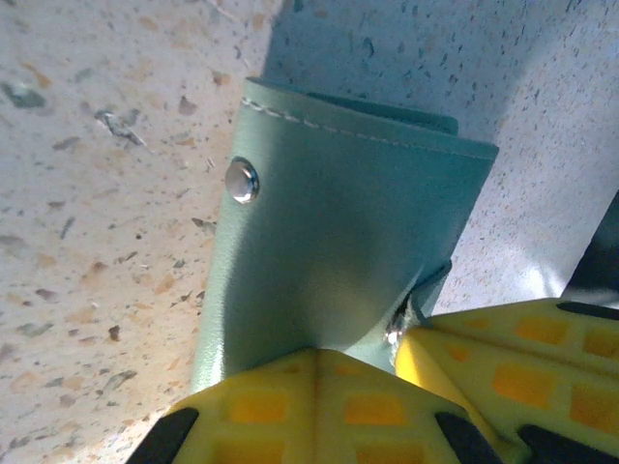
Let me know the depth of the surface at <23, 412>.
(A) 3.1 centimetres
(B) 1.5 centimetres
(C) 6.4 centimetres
C
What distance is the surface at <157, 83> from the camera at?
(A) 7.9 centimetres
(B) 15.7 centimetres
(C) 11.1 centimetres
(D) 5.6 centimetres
D
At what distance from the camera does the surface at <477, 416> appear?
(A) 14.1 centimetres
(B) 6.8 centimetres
B
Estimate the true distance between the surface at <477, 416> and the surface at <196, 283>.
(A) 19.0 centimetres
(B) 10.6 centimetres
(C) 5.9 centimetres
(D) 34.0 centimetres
C
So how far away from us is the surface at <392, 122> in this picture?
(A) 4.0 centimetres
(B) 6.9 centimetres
B
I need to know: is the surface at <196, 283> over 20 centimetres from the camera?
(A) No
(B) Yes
A
